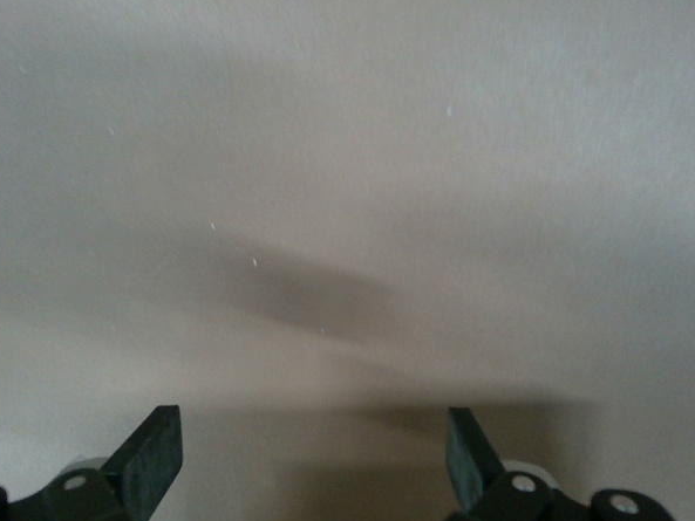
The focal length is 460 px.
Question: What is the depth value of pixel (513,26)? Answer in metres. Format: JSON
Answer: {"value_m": 0.18}

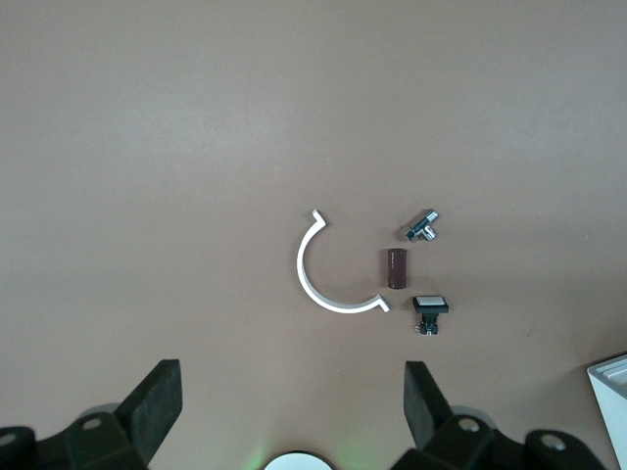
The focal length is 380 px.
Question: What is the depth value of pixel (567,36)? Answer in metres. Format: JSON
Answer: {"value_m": 0.55}

